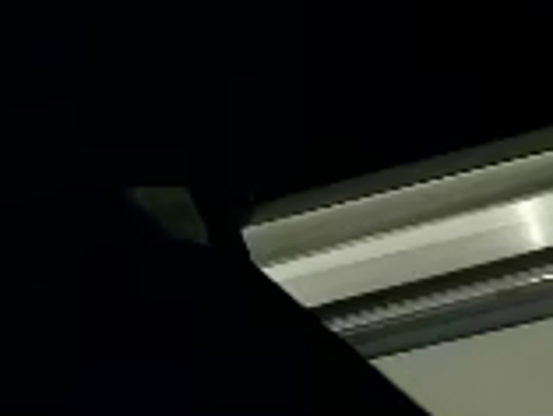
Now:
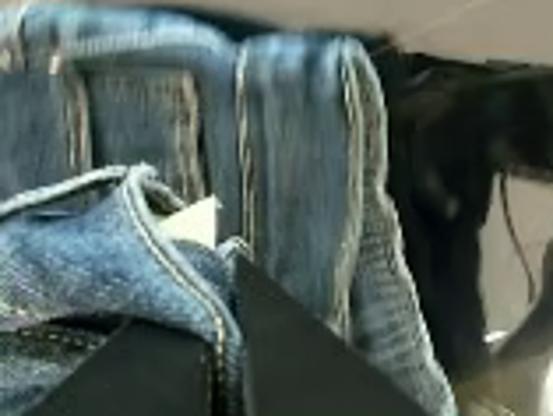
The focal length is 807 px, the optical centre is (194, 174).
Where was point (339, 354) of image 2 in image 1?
on the gripper
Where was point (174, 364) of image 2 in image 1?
on the gripper
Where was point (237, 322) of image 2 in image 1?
on the gripper
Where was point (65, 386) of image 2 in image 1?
on the gripper
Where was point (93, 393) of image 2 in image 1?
on the gripper
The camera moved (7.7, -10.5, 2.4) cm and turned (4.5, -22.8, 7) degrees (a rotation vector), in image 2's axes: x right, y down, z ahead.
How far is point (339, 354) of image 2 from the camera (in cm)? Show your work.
Match in image 1: it moves with the camera, so can't triangulate
Estimated depth ≈ 11.8 cm
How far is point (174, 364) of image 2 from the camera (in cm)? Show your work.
Match in image 1: it moves with the camera, so can't triangulate
Estimated depth ≈ 11.6 cm
